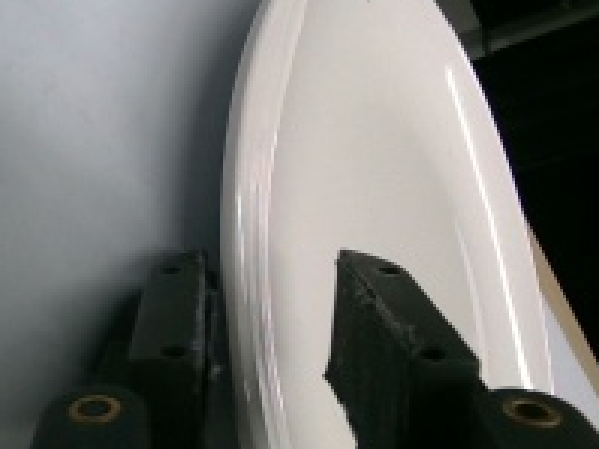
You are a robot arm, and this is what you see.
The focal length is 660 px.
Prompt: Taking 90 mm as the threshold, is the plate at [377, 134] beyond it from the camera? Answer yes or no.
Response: yes

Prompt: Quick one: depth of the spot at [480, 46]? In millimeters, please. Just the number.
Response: 1813

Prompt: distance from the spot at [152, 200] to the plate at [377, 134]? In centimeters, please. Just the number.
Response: 9.1

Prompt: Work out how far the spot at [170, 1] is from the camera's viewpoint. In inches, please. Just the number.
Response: 5.1

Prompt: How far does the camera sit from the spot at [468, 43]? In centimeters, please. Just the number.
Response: 181.9

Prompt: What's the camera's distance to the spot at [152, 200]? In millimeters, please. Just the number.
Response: 115

